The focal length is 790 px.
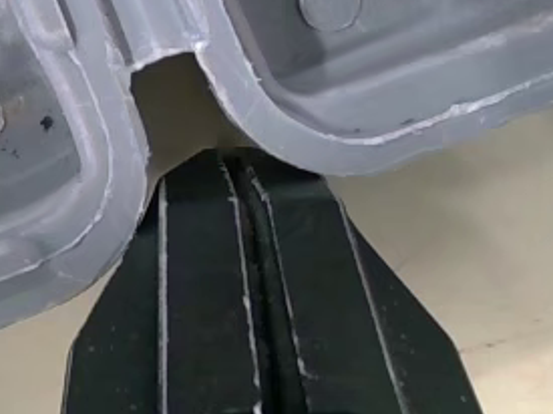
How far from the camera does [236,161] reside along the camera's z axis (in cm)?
9.5

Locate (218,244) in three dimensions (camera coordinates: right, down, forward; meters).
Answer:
(-0.006, 0.004, 0.078)

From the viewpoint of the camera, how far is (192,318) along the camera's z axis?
0.067m

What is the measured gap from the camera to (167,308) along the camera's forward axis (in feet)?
0.224

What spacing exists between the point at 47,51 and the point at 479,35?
4.8 cm

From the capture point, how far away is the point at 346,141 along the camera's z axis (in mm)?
82

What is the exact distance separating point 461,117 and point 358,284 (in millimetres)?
24

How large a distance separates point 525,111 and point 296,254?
1.22 inches

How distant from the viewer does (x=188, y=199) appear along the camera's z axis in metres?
0.086

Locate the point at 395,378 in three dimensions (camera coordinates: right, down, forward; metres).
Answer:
(0.009, 0.013, 0.064)

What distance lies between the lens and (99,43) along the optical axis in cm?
7.9

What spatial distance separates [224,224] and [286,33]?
1.06 inches

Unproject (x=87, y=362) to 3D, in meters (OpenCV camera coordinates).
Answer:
(-0.016, 0.013, 0.064)

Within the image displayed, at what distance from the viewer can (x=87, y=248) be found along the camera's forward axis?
78 mm

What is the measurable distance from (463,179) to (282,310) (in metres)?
0.048

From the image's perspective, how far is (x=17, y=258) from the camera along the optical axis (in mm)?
78

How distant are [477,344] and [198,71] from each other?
0.172 feet

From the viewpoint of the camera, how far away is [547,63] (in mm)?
88
